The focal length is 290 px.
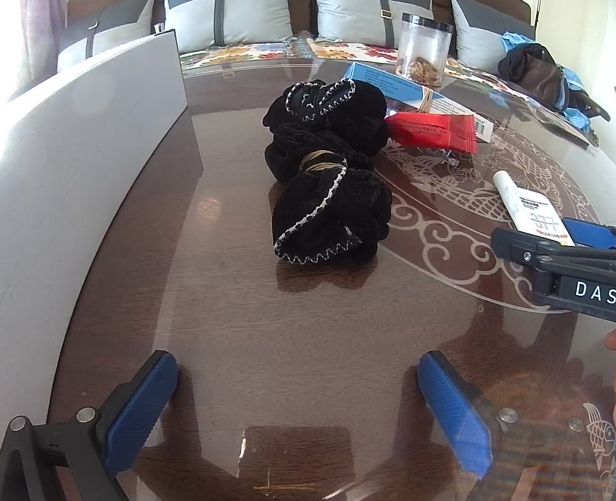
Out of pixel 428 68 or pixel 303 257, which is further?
pixel 428 68

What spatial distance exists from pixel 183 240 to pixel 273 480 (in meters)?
0.131

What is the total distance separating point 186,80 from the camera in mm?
376

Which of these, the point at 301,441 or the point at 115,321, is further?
the point at 115,321

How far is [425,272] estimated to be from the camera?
5.67 inches

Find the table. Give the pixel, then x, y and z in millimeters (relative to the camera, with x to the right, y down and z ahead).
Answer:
[303,321], at (-2, 31, 125)

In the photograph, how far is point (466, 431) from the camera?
62mm

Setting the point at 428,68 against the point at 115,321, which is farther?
the point at 428,68

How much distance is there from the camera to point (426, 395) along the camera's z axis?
0.095 meters

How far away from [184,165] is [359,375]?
19.3 cm

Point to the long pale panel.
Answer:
(47, 180)

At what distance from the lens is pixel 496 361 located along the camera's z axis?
111 mm

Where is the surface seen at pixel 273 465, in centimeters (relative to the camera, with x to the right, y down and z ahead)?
(-1.2, 8.0, 8.4)

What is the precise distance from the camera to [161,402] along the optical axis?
0.279 feet

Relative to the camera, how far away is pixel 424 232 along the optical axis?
0.536 feet

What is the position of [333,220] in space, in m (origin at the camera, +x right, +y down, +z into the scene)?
(0.011, -0.013, 0.128)

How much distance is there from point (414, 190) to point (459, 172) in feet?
0.205

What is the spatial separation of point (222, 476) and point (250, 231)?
124 mm

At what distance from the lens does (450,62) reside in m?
0.941
